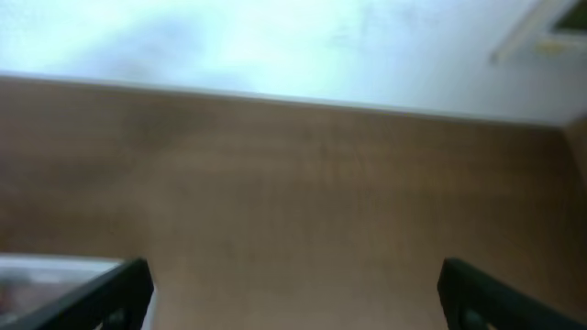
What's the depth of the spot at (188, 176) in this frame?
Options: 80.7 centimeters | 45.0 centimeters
45.0 centimeters
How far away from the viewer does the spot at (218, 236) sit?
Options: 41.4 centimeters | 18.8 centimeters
41.4 centimeters
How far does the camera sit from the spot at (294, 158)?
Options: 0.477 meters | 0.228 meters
0.477 meters
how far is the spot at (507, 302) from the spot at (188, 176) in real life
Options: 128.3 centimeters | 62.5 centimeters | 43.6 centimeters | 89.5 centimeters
43.6 centimeters
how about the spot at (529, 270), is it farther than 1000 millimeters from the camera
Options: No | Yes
No
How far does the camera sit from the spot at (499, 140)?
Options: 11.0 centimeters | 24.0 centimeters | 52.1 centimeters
52.1 centimeters
